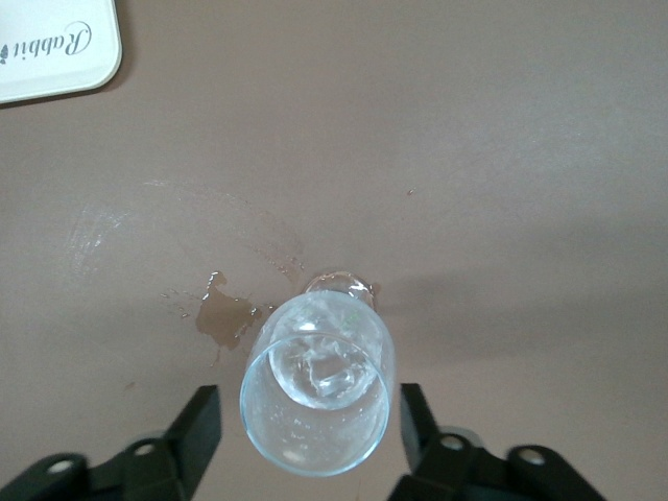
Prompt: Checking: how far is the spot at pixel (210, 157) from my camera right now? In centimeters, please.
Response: Approx. 36.3 cm

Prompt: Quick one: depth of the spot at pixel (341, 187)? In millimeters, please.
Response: Approx. 359 mm

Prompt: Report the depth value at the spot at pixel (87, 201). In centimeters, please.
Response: Approx. 37.3 cm

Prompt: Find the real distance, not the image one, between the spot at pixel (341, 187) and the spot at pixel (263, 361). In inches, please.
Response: Approx. 7.8 in

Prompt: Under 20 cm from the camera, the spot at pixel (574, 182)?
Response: No

